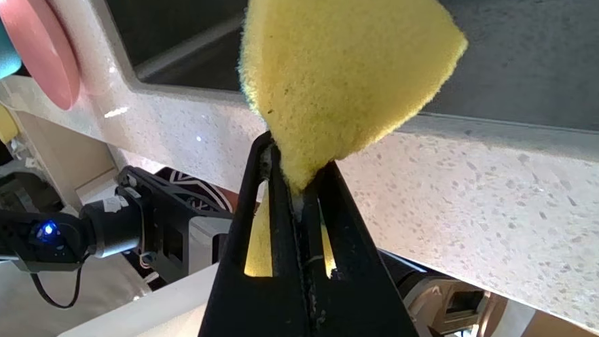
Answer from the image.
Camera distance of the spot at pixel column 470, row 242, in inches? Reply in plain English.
Looking through the camera, the spot at pixel column 470, row 242 is about 10.4in away.

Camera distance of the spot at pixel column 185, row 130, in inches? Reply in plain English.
Looking through the camera, the spot at pixel column 185, row 130 is about 17.7in away.

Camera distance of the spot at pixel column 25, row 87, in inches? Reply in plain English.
Looking through the camera, the spot at pixel column 25, row 87 is about 35.1in away.

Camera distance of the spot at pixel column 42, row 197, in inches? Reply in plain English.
Looking through the camera, the spot at pixel column 42, row 197 is about 53.7in away.

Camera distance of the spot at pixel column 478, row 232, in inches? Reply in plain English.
Looking through the camera, the spot at pixel column 478, row 232 is about 10.1in away.

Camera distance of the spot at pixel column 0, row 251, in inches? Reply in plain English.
Looking through the camera, the spot at pixel column 0, row 251 is about 20.6in away.

